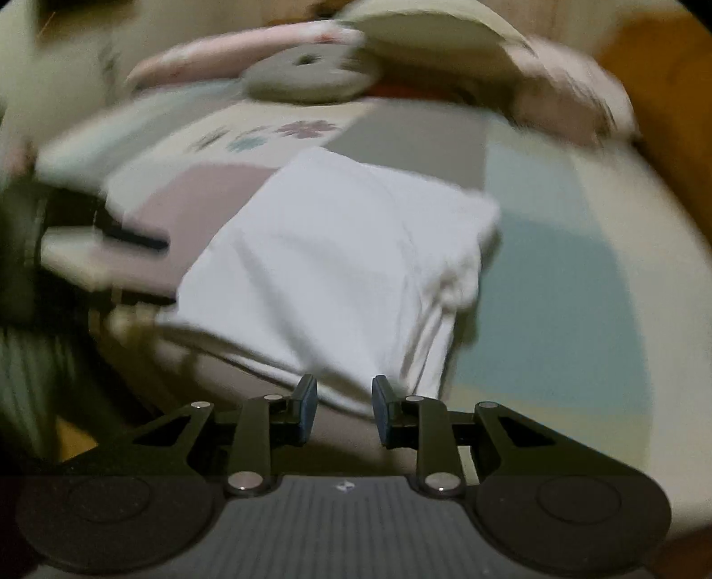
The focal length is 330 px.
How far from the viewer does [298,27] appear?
779 millimetres

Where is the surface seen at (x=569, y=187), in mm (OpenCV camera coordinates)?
(322, -157, 415)

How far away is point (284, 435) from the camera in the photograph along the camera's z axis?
0.295 feet

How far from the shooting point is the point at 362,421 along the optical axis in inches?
7.36

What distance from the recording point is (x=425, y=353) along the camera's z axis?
0.659 ft

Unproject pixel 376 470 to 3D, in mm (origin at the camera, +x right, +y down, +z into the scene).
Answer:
(13, 104, 173)

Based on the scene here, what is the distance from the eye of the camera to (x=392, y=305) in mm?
225

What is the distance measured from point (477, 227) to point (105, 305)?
0.289m

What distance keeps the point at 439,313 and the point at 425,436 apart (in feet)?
0.492

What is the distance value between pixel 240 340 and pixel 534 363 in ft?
0.673

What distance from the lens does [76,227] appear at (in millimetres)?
174

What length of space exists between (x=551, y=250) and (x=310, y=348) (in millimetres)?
259

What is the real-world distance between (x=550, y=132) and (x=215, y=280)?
0.725 metres

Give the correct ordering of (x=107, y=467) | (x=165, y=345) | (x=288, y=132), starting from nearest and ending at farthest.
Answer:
(x=107, y=467) → (x=165, y=345) → (x=288, y=132)

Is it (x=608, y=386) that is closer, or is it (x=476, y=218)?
(x=608, y=386)

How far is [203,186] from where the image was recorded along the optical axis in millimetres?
391

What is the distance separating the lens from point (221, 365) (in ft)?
0.702

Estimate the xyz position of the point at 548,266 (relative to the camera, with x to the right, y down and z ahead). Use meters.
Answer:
(0.185, -0.024, 0.283)

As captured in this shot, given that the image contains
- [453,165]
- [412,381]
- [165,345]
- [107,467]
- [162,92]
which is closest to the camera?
[107,467]

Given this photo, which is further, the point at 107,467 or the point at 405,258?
the point at 405,258

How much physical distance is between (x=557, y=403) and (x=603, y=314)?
115 millimetres

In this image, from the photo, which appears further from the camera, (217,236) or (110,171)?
(110,171)

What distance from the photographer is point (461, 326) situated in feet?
0.770
